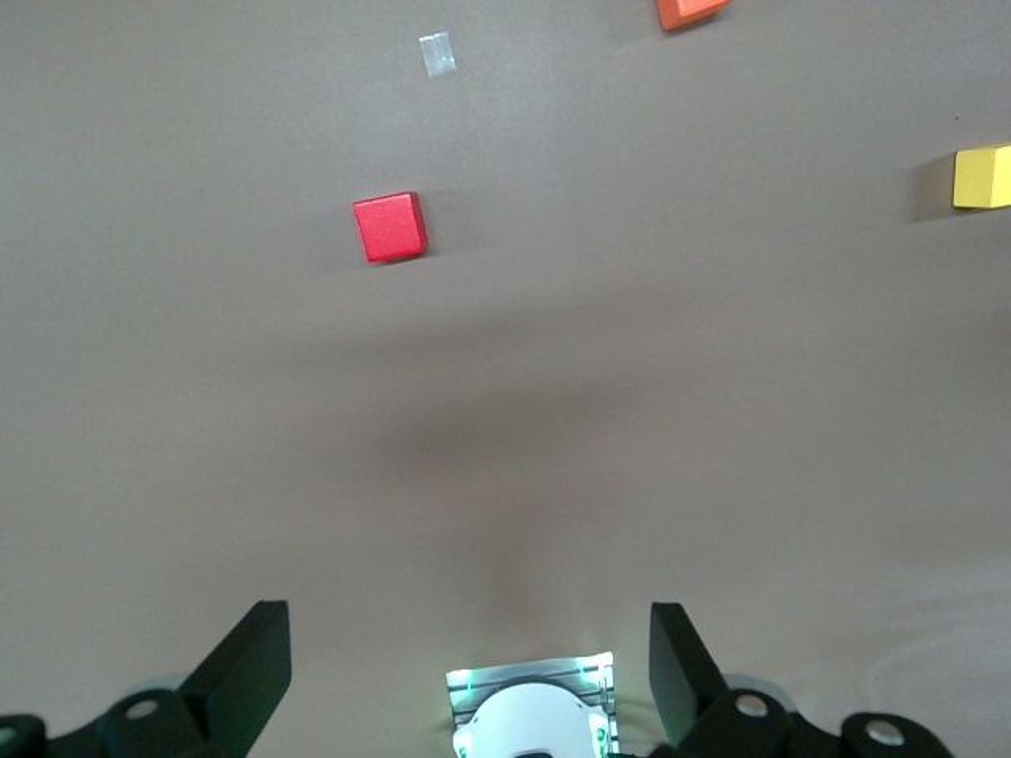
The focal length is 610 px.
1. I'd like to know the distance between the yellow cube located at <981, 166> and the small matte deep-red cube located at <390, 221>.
The distance is about 0.516 m.
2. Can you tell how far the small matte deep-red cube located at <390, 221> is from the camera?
Maybe 0.502 m.
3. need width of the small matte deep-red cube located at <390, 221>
It's about 0.052 m across.
